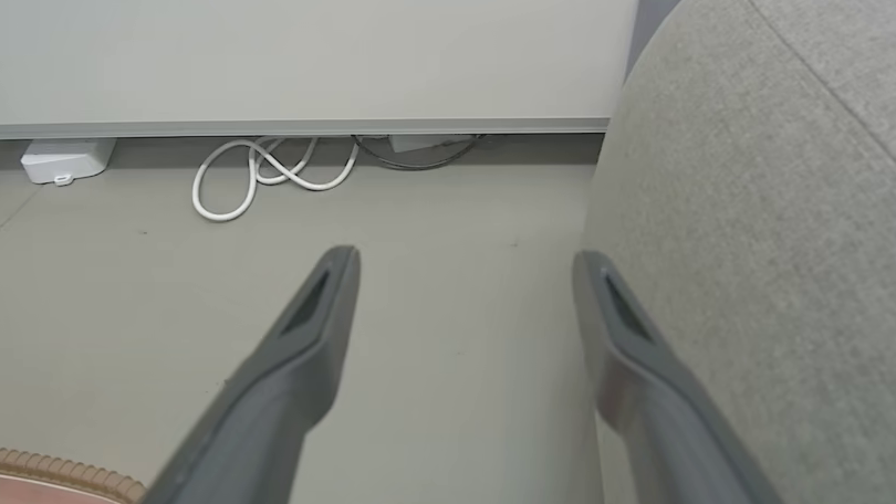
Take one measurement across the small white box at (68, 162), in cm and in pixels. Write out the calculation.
Real span ≈ 10.3 cm
Edges: (20, 162), (107, 162)
Span in the image = 107 − 20 = 87 px
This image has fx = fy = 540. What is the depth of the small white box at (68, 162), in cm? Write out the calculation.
Distance from the camera = focal length × real span / span in the image = 540 × 10.3 / 87 = 63.9 cm
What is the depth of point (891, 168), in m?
0.135
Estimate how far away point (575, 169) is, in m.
0.690
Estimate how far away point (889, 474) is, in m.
0.104
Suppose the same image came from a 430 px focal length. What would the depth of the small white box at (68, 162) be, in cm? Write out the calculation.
Distance from the camera = focal length × real span / span in the image = 430 × 10.3 / 87 = 50.9 cm
